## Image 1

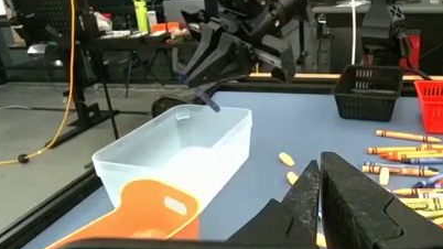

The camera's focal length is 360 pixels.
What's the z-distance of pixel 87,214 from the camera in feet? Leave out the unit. 1.4
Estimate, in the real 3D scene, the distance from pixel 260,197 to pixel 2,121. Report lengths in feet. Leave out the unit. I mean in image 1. 12.1
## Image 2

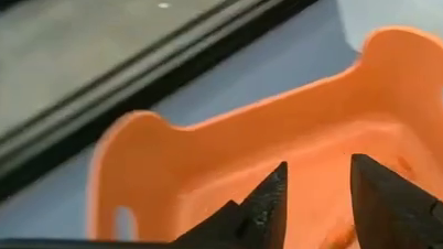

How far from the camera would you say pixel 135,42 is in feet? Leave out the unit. 5.8
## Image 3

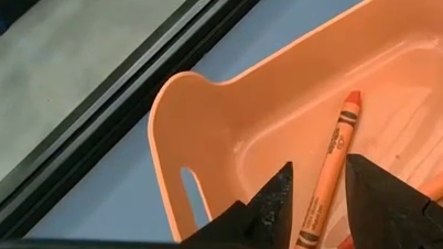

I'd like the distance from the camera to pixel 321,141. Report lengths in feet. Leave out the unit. 0.6
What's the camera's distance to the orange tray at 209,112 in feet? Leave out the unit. 0.6
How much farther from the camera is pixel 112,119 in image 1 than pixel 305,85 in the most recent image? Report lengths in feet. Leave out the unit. 9.3
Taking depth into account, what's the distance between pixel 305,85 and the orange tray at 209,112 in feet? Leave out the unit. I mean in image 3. 0.2
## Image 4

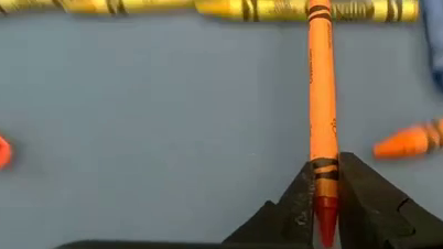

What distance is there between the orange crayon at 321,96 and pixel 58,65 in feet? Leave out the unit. 0.3
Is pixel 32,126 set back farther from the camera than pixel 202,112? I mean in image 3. Yes
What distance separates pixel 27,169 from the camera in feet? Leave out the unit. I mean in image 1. 8.3
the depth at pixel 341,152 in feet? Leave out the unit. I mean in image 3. 0.6
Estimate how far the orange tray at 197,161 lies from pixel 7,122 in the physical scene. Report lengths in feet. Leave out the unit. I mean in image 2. 5.6
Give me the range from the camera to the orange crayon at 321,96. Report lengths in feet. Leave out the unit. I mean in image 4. 0.4
